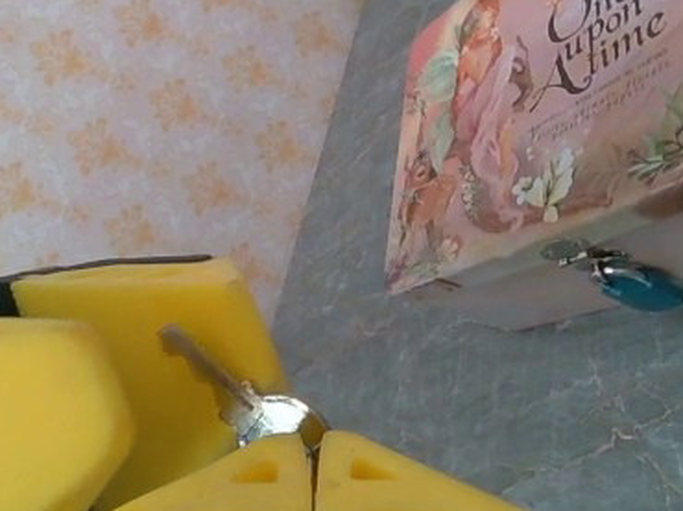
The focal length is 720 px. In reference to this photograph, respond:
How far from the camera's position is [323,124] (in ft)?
2.732

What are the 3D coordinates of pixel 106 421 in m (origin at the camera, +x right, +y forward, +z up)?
(-0.025, 0.077, -0.017)

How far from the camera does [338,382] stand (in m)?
0.588

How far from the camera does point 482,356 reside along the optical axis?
1.456 feet

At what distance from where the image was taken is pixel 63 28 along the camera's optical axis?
2.295ft

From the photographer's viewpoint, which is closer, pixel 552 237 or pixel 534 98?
pixel 552 237

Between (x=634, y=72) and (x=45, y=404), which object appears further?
(x=634, y=72)

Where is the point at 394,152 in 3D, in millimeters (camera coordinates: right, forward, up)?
(45, 621, 90)

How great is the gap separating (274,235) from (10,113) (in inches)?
11.72

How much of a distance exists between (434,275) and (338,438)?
0.890 feet

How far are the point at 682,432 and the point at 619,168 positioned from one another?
12.3 centimetres

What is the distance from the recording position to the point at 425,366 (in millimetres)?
493

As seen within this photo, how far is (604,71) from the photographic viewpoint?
0.295 metres

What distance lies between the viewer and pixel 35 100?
2.259ft

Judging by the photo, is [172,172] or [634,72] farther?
[172,172]

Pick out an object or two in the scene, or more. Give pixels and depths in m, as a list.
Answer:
- key [218, 380]: 0.107 m
- pink tin [624, 41]: 0.289 m
- small blue padlock [637, 290]: 0.313 m

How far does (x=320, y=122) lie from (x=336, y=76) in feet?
0.201

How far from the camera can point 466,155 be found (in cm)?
36.6
